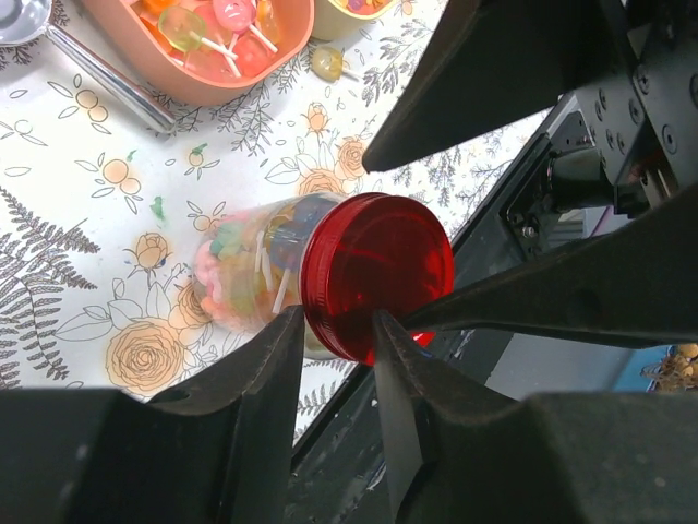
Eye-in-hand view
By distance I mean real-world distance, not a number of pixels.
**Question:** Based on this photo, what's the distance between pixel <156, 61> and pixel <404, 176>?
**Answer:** Close to 0.198 m.

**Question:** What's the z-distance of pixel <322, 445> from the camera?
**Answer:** Estimated at 0.297 m.

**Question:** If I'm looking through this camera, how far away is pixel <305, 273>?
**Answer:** 0.150 m or so.

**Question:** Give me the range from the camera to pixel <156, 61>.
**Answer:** It's roughly 0.198 m from the lens.

